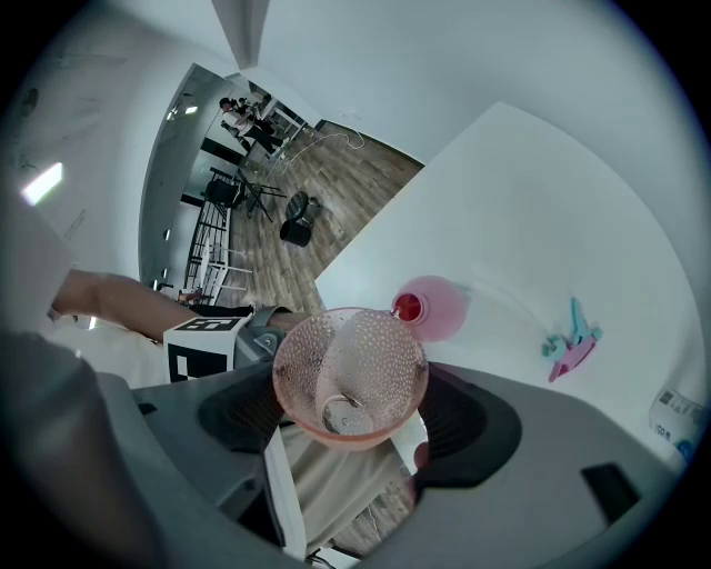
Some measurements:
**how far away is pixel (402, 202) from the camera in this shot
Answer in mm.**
307 millimeters or so.

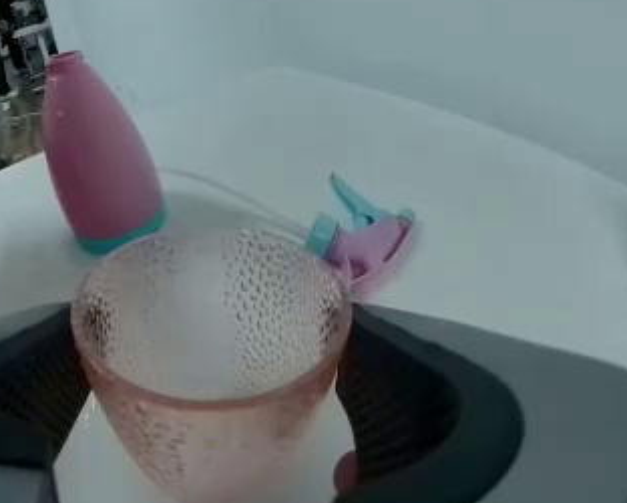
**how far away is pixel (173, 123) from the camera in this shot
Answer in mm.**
351 millimeters or so.

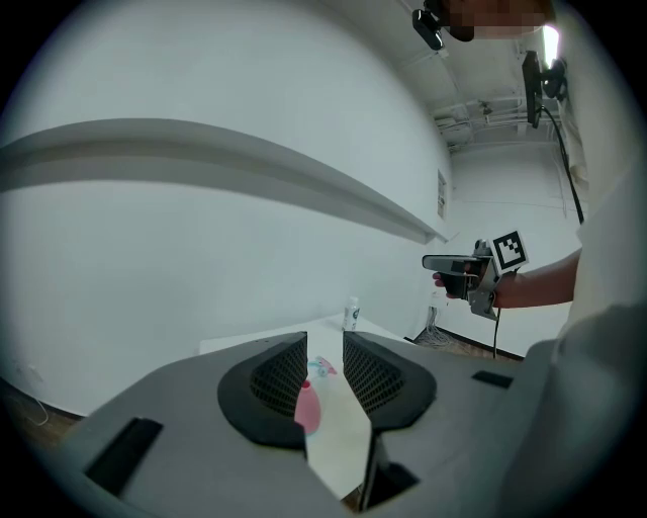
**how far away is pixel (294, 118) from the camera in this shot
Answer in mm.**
442 millimeters or so.

